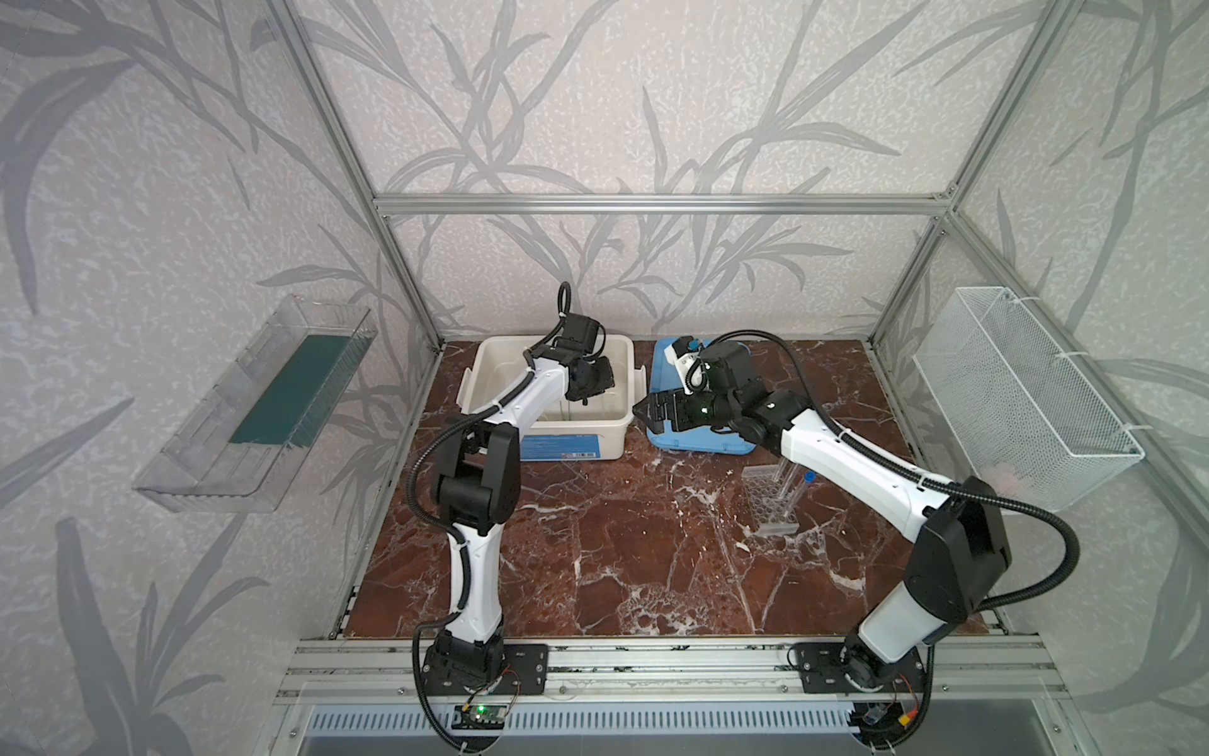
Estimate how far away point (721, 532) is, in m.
0.906
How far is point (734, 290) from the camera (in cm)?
117.7
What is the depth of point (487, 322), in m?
1.242
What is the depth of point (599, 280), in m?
1.144
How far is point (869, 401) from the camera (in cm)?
111.5
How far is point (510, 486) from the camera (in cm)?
57.5
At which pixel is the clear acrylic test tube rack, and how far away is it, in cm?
(762, 485), 94.0 cm
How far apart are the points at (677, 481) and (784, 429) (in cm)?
43.9
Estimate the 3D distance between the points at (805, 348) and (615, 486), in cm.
63.1
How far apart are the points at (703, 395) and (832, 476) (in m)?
0.228
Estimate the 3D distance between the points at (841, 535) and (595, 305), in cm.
76.9
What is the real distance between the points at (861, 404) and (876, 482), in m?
0.675
